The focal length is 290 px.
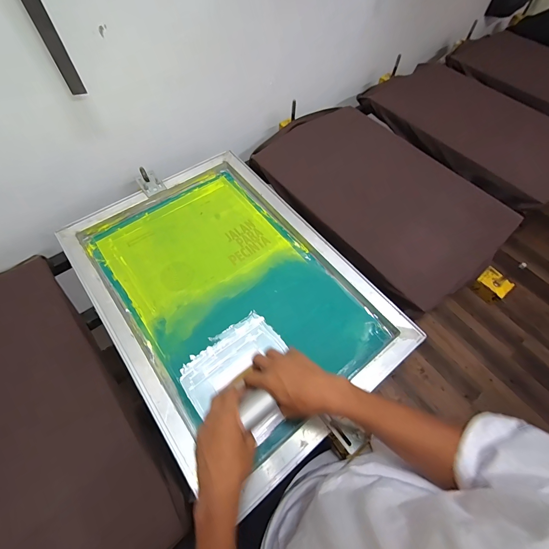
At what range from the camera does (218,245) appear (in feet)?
2.190

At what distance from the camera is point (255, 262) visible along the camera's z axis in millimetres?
644

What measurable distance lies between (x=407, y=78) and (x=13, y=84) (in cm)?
128.9

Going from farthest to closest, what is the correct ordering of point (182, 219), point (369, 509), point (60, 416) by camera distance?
point (182, 219) > point (60, 416) > point (369, 509)

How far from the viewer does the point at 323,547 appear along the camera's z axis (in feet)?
1.001

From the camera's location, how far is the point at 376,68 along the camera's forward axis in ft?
3.773

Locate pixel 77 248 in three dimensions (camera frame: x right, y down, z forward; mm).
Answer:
(-412, -55, 605)

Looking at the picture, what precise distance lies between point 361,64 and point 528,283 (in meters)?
1.553

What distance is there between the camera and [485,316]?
1.536 m

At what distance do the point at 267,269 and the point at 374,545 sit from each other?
0.468 metres

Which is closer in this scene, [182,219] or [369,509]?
[369,509]

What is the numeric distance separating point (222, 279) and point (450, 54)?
134.1 centimetres

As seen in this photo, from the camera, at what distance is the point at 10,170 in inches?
27.49

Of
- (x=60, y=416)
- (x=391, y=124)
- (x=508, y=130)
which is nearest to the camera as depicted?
(x=60, y=416)

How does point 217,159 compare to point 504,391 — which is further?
point 504,391

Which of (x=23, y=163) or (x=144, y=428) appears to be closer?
(x=144, y=428)

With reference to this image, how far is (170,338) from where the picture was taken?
55.6 cm

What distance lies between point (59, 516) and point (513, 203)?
124.5cm

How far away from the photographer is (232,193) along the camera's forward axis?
0.746 meters

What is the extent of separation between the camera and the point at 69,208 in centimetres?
80.8

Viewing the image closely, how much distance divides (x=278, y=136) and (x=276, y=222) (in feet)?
1.362

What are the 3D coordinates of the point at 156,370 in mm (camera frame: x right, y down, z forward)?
(-214, 173, 523)

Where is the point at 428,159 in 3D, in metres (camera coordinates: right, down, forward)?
(0.422, -0.315, 0.794)
